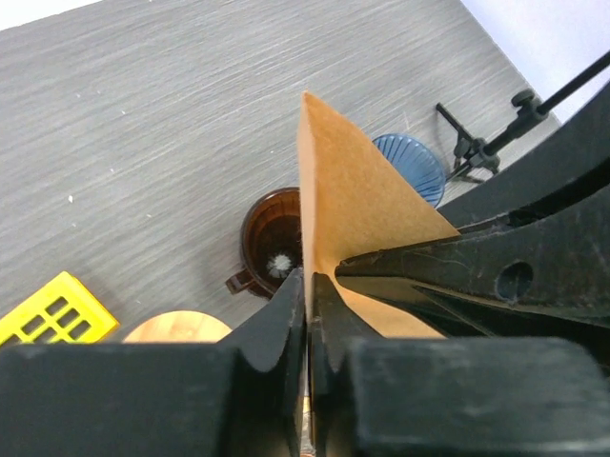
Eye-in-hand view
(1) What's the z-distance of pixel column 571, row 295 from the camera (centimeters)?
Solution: 6.5
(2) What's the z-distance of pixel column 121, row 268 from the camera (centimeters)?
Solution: 40.6
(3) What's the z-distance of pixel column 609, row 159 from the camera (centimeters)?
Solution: 6.9
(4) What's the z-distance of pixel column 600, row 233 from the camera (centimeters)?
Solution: 6.3
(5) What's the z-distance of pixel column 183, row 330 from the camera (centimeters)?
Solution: 37.5
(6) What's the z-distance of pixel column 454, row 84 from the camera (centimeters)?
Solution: 59.2
